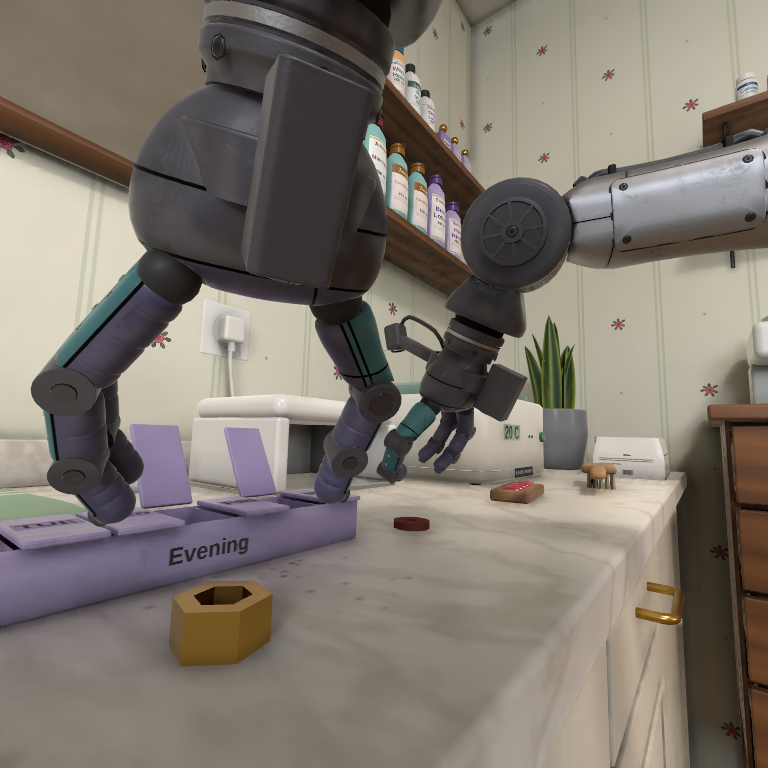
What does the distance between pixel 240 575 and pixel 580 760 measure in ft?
0.722

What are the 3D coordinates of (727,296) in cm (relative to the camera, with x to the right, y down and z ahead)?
(79.2, -20.2, 98.2)

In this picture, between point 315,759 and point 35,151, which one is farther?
point 35,151

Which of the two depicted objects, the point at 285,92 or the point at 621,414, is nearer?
the point at 285,92

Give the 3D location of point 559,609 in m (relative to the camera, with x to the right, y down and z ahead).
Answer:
(0.068, 0.087, 0.165)

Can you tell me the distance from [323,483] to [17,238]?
0.540 metres

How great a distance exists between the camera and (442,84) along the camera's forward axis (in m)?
1.304

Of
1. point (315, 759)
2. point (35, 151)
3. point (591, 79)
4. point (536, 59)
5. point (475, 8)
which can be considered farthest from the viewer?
point (475, 8)

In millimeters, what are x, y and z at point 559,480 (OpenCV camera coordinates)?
(287, 158, 696)

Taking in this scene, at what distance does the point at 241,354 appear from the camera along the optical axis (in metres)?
0.685

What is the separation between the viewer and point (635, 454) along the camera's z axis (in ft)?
2.523

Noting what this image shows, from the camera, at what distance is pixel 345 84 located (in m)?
0.061

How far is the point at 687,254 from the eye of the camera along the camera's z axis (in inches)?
9.02

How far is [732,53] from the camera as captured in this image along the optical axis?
1.029 meters

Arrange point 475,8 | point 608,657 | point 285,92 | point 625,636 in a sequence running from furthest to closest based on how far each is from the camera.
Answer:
point 475,8 → point 625,636 → point 608,657 → point 285,92

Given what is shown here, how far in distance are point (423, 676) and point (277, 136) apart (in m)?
0.130

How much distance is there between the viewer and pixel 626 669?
0.368 metres

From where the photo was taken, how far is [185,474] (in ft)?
0.775

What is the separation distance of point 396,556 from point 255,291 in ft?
0.594

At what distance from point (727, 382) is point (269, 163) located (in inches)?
47.33

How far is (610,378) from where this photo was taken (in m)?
1.109

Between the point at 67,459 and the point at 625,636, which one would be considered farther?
the point at 625,636

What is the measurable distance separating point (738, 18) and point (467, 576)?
1.519 m
